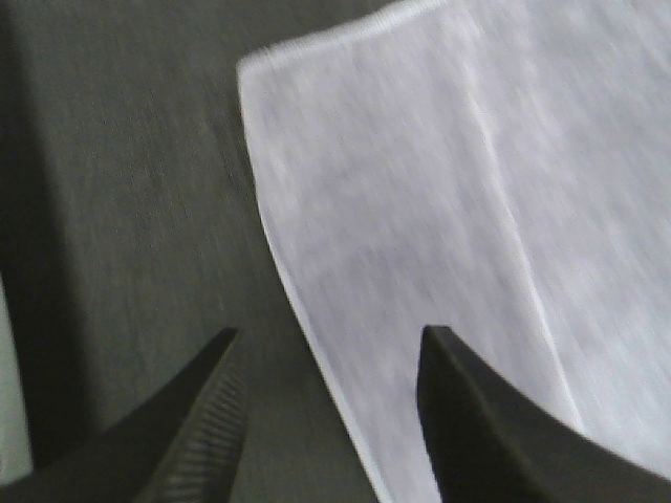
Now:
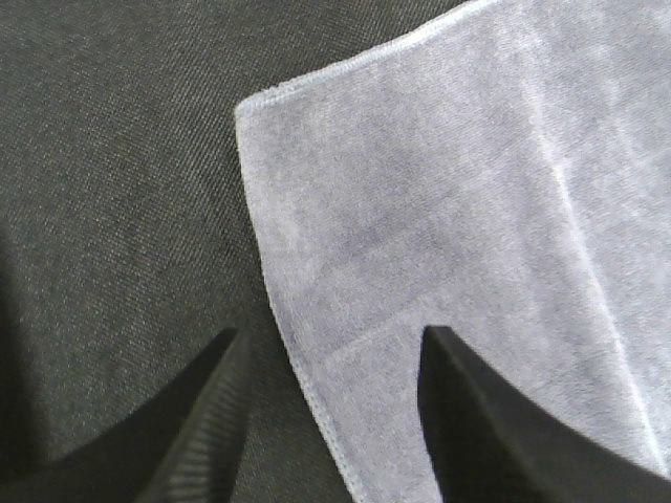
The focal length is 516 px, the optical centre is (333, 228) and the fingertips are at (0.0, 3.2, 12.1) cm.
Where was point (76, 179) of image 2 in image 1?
[110, 125]
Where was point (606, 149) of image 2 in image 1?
[525, 118]
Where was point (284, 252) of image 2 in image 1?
[275, 186]
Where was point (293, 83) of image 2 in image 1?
[282, 47]
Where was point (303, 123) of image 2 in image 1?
[292, 83]
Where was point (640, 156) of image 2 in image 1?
[552, 126]
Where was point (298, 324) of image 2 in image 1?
[285, 246]
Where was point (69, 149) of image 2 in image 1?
[106, 101]
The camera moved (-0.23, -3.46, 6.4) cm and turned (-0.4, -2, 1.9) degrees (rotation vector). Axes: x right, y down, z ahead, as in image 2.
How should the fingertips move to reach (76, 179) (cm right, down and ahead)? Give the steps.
Match in image 1: (110, 125)
Lens distortion: small
Corrected for the turn = (110, 125) rotated by (0.4, 2, -1.9) degrees = (127, 130)
Disparity in x = 127 - 76 = 51 px
Pixels from centre = 127 - 333 = -206 px
Depth = (focal length × move right - pixels from centre × move ahead) / disparity = (516 × (-0.23) - (-206) × 6.4) / 51 = (-118.68 - (-1318.4)) / 51 = 1199.72 / 51 = 23.5 cm
Right of the camera = (x - centre x) × depth / focal length = (76 - 333) × 23.5 / 516 = -11.7 cm
Down from the camera = (y - centre y) × depth / focal length = (179 - 228) × 23.5 / 516 = -2.2 cm
Offset = (right, down, depth) - fingertips = (-11.7, -2.2, 23.5) - (0.0, 3.2, 12.1) = (-11.7, -5.4, 11.4) cm
Is that point where the fingertips would close? no
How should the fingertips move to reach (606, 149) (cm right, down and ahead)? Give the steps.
Match in image 1: (525, 118)
Lens distortion: small
Corrected for the turn = (525, 118) rotated by (0.4, 2, -1.9) degrees = (542, 106)
Disparity in x = 542 - 606 = -64 px
Pixels from centre = 542 - 333 = 209 px
Depth = (focal length × move right - pixels from centre × move ahead) / disparity = (516 × (-0.23) - 209 × 6.4) / (-64) = (-118.68 - 1337.6) / (-64) = -1456.28 / (-64) = 22.8 cm
Right of the camera ≈ 11.9 cm
Down from the camera ≈ -3.5 cm
Offset = (right, down, depth) - fingertips = (11.9, -3.5, 22.8) - (0.0, 3.2, 12.1) = (11.9, -6.7, 10.7) cm
Is that point where the fingertips would close? no
